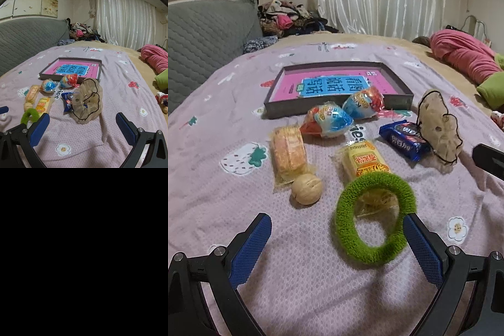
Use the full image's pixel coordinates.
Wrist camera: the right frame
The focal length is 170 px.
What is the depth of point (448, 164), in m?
0.20
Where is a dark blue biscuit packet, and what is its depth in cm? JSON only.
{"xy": [404, 140], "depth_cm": 21.3}
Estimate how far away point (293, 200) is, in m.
0.18
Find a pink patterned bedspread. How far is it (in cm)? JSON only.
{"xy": [204, 198], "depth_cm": 17.3}
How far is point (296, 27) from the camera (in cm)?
131.1
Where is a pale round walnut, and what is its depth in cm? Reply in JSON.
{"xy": [306, 188], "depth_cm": 17.4}
